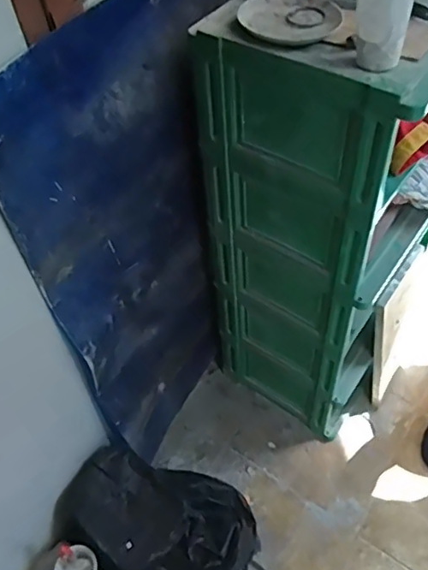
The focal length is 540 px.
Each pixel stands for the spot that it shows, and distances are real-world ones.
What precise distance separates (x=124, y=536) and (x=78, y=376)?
401mm

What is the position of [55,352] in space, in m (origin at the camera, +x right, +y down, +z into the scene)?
(-0.308, 0.128, 1.060)

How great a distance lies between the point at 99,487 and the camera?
134.1 cm

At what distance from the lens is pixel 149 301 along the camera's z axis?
49.12 inches

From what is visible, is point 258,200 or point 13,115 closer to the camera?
point 13,115

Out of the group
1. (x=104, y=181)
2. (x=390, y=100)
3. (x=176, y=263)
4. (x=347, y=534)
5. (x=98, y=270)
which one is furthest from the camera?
(x=347, y=534)

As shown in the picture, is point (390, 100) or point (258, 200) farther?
point (258, 200)

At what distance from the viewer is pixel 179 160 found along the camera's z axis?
105.8 centimetres

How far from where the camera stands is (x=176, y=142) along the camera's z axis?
101.9cm

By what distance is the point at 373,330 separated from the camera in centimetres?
143.4

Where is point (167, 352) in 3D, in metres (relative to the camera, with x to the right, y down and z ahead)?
(-0.123, 0.174, 1.438)

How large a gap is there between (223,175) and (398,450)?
39.37 inches

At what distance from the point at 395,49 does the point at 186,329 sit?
0.92 meters

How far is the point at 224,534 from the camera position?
1359mm

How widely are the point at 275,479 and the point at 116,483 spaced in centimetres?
48.3

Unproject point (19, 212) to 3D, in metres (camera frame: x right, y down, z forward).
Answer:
(-0.296, -0.111, 0.815)

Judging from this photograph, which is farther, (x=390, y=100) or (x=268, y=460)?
(x=268, y=460)

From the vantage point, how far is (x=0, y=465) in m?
1.13

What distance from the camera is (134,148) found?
0.95 metres

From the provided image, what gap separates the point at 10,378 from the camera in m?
1.04

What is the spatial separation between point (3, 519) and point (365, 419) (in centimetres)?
101.6

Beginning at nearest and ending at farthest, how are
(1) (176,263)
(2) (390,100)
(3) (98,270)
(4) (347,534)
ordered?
(2) (390,100) < (3) (98,270) < (1) (176,263) < (4) (347,534)

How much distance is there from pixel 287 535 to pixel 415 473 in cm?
40.0
